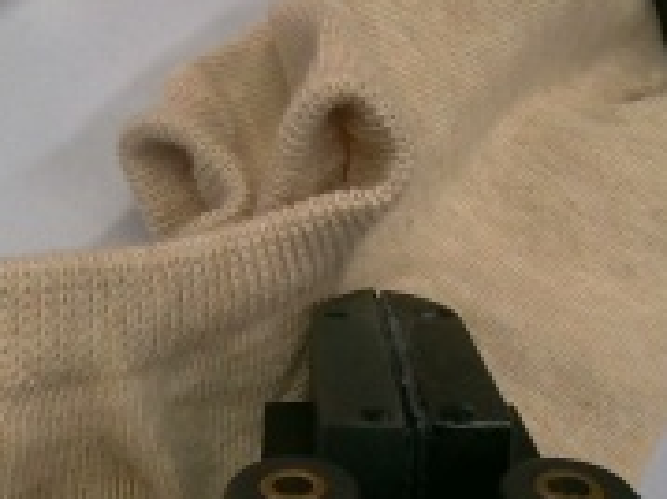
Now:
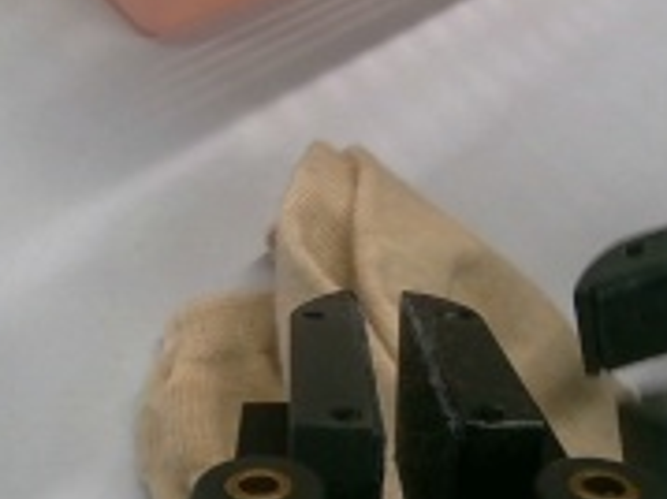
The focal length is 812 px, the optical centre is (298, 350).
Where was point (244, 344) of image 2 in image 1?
[42, 361]
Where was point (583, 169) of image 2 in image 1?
out of view
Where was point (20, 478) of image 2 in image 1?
out of view
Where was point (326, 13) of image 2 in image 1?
out of view
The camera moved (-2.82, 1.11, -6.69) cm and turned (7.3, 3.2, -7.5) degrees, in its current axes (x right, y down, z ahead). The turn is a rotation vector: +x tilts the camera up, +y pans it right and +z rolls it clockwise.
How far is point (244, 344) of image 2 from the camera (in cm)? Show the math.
Same point in image 1: (42, 361)
Lens distortion: small
With the camera's turn undone = (42, 361) rotated by (-7.3, -3.2, 7.5) degrees = (-17, 429)
Disparity in x = -17 - 244 = -261 px
Pixels from centre = -17 - 298 = -315 px
Depth = (focal length * move right - pixels from centre * move ahead) / disparity = (812 * (-2.82) - (-315) * (-6.69)) / (-261) = (-2289.84 - 2107.35) / (-261) = -4397.19 / (-261) = 16.8 cm
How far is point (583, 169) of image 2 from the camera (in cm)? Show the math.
Same point in image 1: out of view, so can't triangulate
Depth by eye: about 23.3 cm
